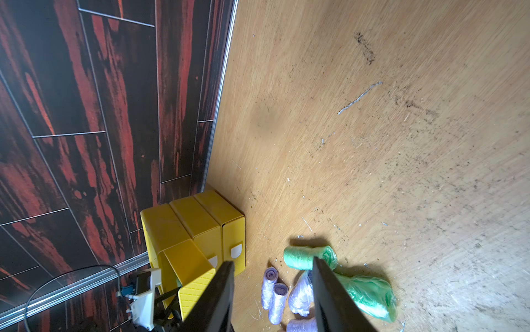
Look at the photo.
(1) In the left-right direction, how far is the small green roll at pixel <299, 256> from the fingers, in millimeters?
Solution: For the small green roll at pixel <299, 256>: 56 millimeters to the right.
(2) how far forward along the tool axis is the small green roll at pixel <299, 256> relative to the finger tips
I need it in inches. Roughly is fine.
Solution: Estimated 7 inches.
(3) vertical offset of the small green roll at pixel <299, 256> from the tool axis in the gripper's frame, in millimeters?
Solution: The up/down offset of the small green roll at pixel <299, 256> from the tool axis, in gripper coordinates, is 212 millimeters down.
